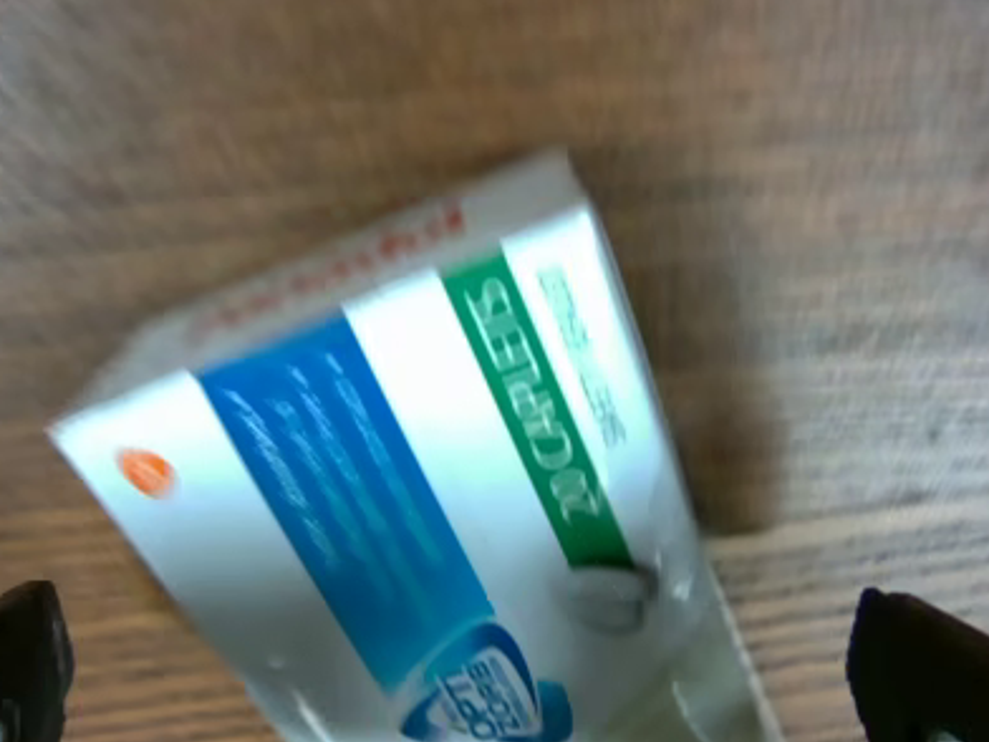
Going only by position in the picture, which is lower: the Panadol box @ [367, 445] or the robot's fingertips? the robot's fingertips
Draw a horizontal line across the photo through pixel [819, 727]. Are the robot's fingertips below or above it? above
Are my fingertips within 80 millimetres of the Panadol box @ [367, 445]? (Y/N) Y
